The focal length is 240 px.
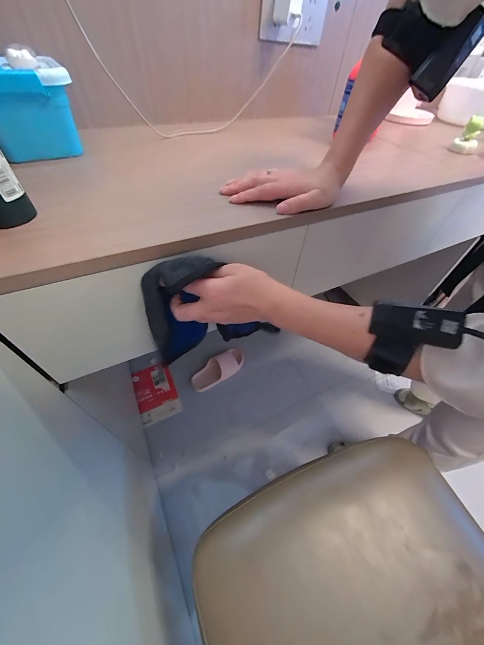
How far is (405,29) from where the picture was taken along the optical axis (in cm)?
26.6

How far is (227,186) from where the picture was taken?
1.174 feet

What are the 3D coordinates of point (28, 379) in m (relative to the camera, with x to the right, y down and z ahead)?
(-0.502, 0.135, 0.576)

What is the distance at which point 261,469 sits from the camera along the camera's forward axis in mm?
832

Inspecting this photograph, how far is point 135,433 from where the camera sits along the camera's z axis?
0.88m

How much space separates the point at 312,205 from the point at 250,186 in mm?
90

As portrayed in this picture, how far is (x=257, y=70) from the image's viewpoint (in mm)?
591

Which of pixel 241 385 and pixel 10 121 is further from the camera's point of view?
pixel 241 385

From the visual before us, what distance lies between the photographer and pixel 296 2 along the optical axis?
19.30 inches

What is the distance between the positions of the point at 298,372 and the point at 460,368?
84.6 centimetres

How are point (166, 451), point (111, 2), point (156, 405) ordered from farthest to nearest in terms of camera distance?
1. point (156, 405)
2. point (166, 451)
3. point (111, 2)

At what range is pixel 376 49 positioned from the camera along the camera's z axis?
287 millimetres

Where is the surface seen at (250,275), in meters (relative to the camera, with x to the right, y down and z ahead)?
(0.010, -0.055, 0.287)

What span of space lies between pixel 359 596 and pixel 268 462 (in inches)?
19.57

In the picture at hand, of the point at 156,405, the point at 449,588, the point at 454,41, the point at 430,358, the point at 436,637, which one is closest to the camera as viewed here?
the point at 430,358

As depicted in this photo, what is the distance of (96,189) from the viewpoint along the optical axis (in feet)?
1.12

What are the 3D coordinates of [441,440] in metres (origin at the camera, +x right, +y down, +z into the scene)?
(0.440, 0.260, 0.539)

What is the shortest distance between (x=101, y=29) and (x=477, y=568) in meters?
1.07

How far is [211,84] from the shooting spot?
574mm

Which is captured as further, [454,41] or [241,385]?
[241,385]

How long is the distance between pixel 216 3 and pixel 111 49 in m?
0.24

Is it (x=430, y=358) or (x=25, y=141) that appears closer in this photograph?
(x=430, y=358)
